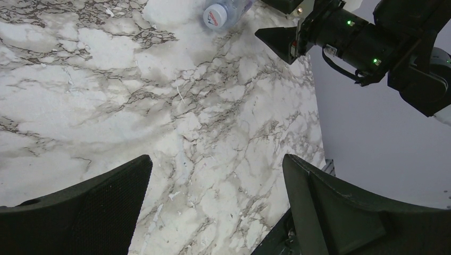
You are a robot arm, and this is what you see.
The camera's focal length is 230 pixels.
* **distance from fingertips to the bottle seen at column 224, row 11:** 0.263 m
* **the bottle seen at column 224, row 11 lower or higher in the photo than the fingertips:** higher
